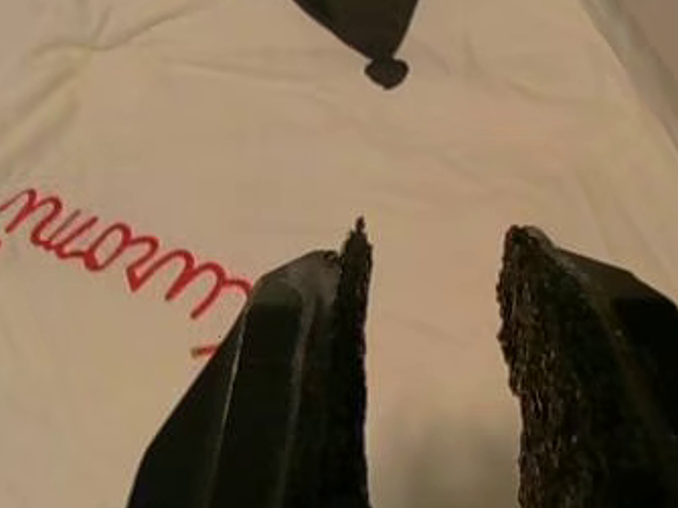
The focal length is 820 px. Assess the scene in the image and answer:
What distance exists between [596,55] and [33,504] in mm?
242

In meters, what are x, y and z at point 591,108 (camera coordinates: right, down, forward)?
(0.090, -0.052, 0.286)

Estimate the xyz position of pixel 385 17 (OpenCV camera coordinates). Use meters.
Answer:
(0.018, -0.094, 0.318)

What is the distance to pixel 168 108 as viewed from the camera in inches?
12.37

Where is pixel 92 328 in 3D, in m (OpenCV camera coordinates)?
(-0.082, 0.025, 0.275)

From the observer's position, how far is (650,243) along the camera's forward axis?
265 mm

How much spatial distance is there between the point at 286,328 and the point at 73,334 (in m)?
0.213

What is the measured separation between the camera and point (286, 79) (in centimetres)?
31.1

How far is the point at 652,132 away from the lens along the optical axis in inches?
11.04

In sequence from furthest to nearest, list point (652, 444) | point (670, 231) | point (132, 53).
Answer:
point (132, 53) → point (670, 231) → point (652, 444)

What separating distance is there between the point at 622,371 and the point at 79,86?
0.294 m

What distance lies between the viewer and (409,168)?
11.24 inches

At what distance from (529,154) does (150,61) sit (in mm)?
155

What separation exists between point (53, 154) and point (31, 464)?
0.116m

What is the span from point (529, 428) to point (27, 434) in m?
0.202

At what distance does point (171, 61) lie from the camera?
0.325m

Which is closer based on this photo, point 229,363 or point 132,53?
point 229,363

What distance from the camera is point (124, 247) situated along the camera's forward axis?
0.288 meters

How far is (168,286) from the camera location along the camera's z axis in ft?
0.916

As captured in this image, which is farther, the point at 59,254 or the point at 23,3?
the point at 23,3

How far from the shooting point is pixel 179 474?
0.069 m

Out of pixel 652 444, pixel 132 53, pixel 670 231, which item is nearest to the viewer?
pixel 652 444

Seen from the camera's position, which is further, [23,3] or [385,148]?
[23,3]
